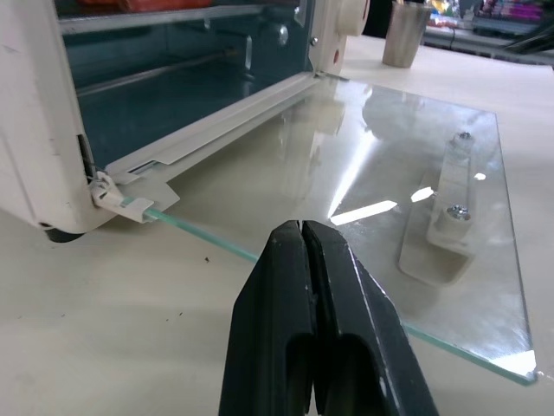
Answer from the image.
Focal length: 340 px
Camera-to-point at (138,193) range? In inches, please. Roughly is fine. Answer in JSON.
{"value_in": 5}

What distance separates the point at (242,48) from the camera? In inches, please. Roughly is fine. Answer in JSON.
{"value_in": 13}

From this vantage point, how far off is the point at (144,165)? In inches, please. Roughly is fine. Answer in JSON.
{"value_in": 6}

